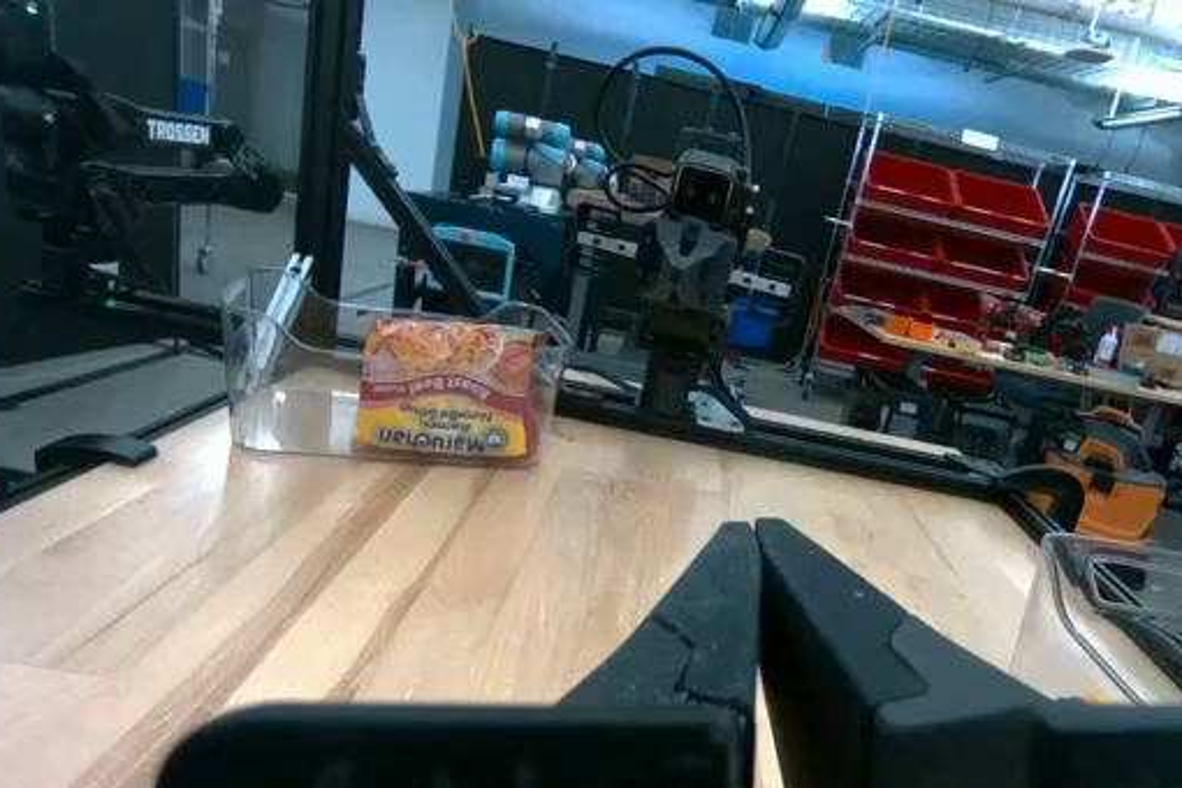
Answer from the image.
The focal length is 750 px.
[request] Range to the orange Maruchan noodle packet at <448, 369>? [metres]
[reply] 0.55m, roughly.
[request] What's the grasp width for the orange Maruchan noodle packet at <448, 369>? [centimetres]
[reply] Around 12cm across.
